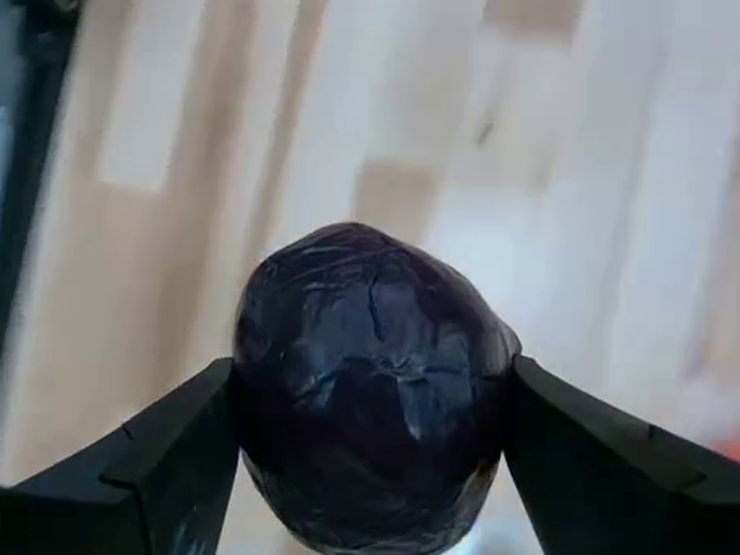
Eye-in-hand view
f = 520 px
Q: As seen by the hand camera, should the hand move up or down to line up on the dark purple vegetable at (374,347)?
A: up
